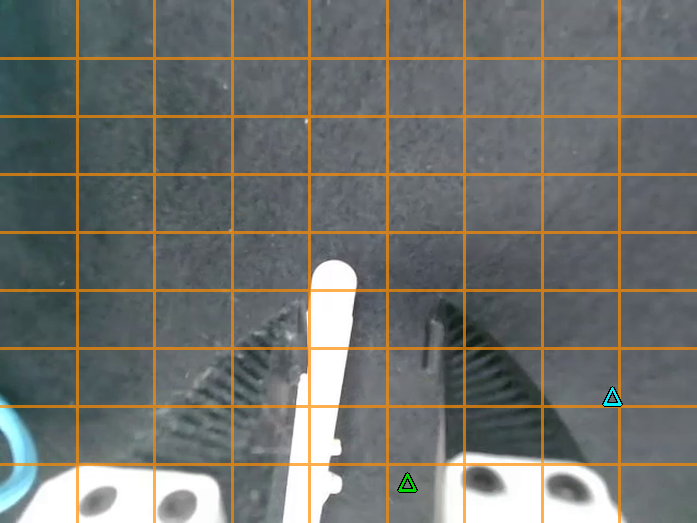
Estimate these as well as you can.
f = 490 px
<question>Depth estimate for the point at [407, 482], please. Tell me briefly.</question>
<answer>Looks like 6.6 inches.</answer>
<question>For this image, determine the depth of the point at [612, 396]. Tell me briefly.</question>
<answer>About 5.9 inches.</answer>
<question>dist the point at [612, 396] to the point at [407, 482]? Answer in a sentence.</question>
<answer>I'd say 2.8 inches.</answer>
